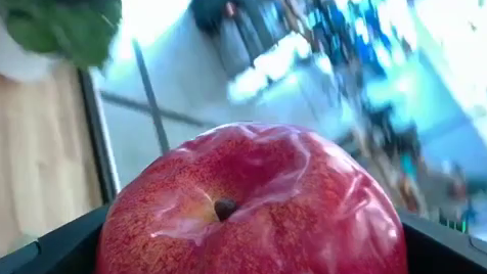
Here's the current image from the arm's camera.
| the red apple @ (253, 248) from gripper fingertips | 4.4 centimeters. |
